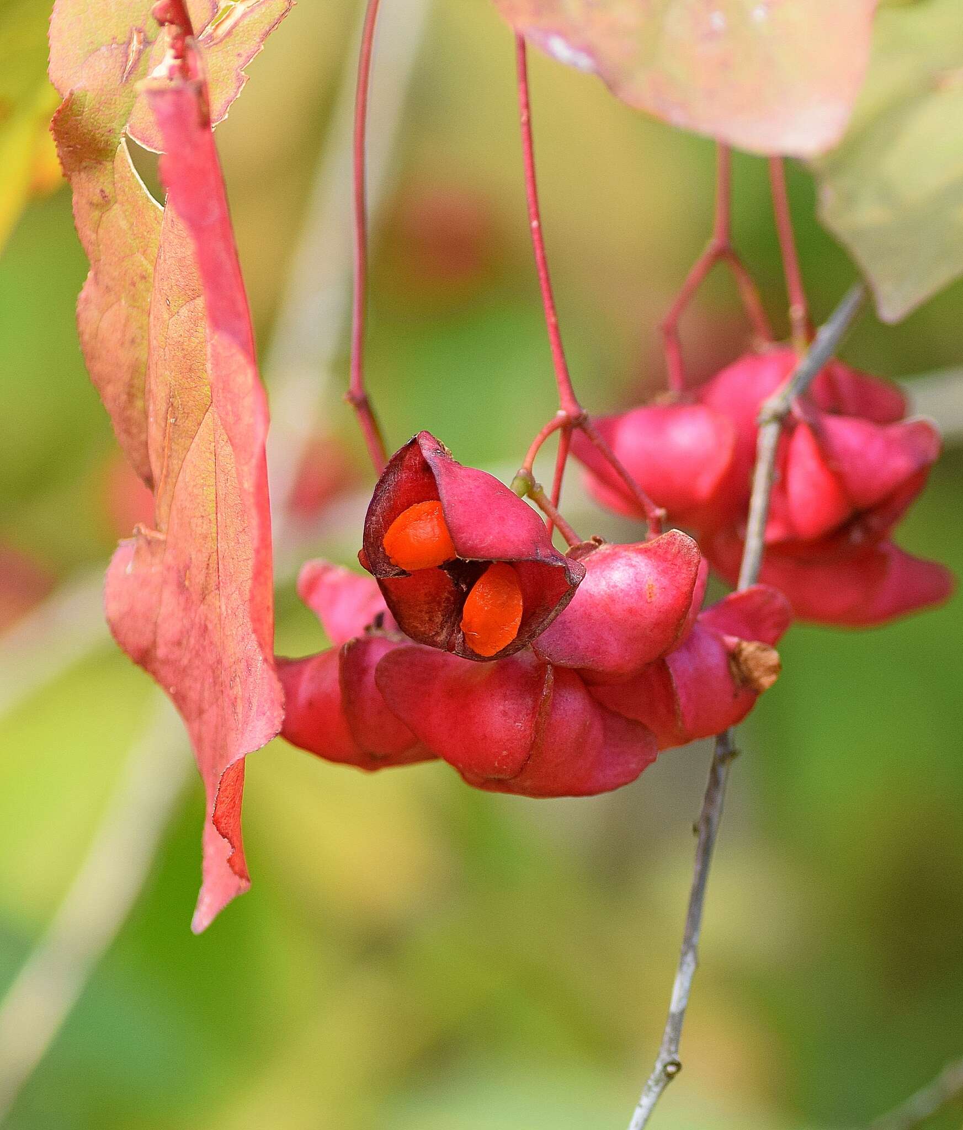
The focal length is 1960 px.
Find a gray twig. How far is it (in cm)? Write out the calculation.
Position in the image: (776, 420)
Endpoints: (739, 585), (857, 283)
Size in the image = sqrt((857 - 739)^2 + (585 - 283)^2) = 324 px
Real size: about 2.5 cm
Depth = focal length * real size / size in the image = 1960 * 2.5 / 324 = 15.1 cm
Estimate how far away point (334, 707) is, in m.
0.139
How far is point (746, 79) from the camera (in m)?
0.114
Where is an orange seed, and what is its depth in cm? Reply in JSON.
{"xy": [493, 610], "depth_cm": 12.3}
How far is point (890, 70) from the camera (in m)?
0.173
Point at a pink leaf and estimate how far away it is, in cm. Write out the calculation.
Position in the image: (201, 495)
Endpoints: (174, 68), (208, 922)
Size in the image = sqrt((208 - 174)^2 + (922 - 68)^2) = 855 px
Real size: about 5.1 cm
Depth = focal length * real size / size in the image = 1960 * 5.1 / 855 = 11.7 cm
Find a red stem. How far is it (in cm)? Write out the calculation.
Position in the image: (539, 239)
Endpoints: (515, 38), (570, 415)
Size in the image = sqrt((570 - 515)^2 + (415 - 38)^2) = 381 px
Real size: about 2.7 cm
Depth = focal length * real size / size in the image = 1960 * 2.7 / 381 = 13.9 cm
